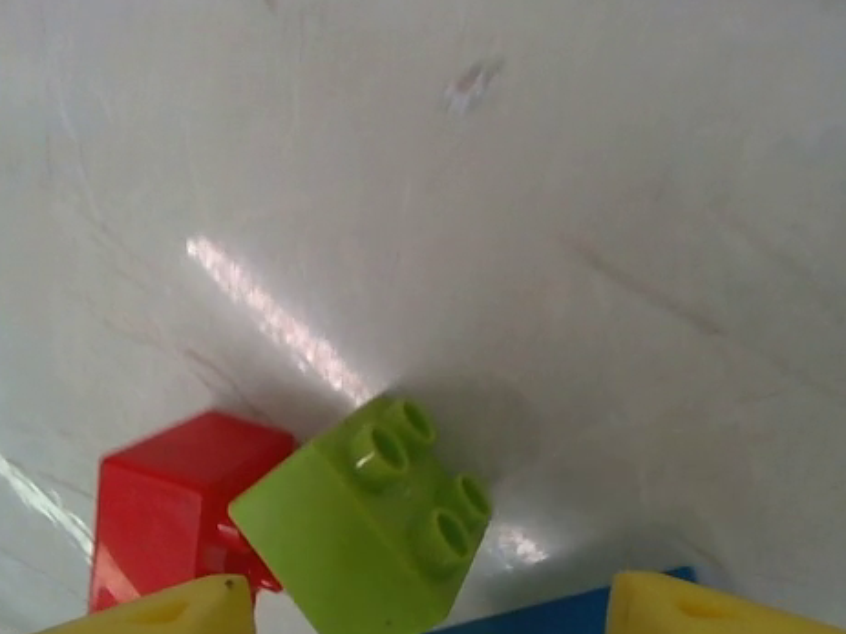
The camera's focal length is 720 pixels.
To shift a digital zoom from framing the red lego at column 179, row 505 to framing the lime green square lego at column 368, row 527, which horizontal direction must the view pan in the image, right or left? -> Right
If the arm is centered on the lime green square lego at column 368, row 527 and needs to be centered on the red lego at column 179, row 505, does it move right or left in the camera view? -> Left
